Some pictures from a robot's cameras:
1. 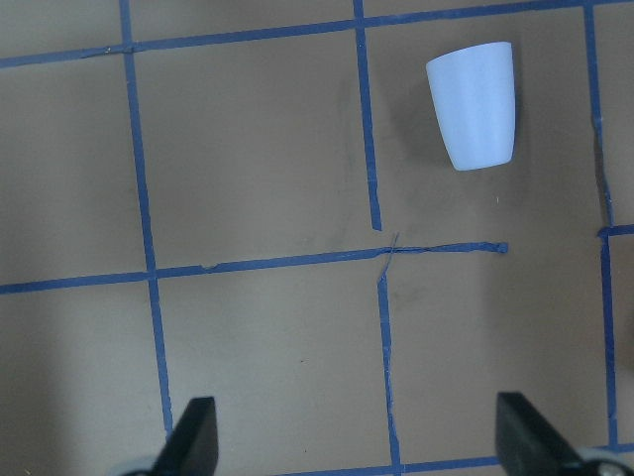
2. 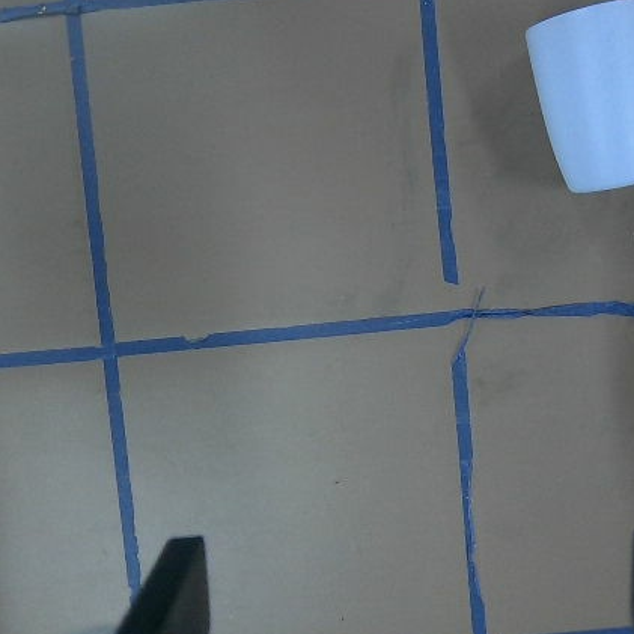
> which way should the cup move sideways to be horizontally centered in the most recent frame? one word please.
left
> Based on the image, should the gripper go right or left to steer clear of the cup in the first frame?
left
